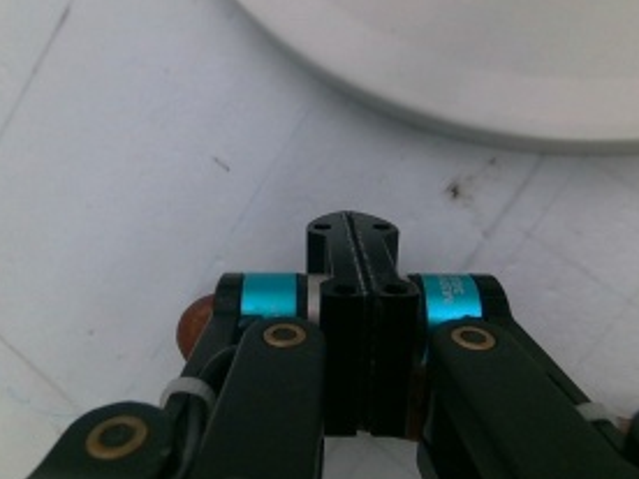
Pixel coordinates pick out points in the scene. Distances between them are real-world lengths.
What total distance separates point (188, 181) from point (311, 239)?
0.169 feet

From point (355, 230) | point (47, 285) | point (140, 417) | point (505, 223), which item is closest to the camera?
point (140, 417)

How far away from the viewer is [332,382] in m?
0.075

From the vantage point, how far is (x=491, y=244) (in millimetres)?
112

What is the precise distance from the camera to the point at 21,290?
139 millimetres

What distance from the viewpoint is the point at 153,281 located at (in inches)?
5.12

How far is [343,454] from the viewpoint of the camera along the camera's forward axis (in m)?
0.119

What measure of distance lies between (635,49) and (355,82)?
53 mm

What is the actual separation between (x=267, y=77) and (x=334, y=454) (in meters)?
0.092

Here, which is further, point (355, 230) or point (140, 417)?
point (355, 230)

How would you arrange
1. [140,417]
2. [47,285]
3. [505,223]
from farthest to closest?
[47,285]
[505,223]
[140,417]

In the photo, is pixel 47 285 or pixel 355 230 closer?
pixel 355 230

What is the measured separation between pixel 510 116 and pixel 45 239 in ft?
0.403

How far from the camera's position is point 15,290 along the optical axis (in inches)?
5.51

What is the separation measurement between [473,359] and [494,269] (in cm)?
5.1

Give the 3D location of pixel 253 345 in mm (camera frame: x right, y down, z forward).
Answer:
(-9, 14, 65)

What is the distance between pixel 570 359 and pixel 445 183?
0.046 metres

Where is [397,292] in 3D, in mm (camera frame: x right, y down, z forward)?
(11, 8, 75)

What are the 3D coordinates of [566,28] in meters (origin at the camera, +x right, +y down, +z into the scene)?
(0.047, -0.041, 0.098)

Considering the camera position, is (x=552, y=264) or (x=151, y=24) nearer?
(x=552, y=264)

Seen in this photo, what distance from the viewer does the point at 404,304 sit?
0.072 metres

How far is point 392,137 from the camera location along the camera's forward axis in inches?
4.57

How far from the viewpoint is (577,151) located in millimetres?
106
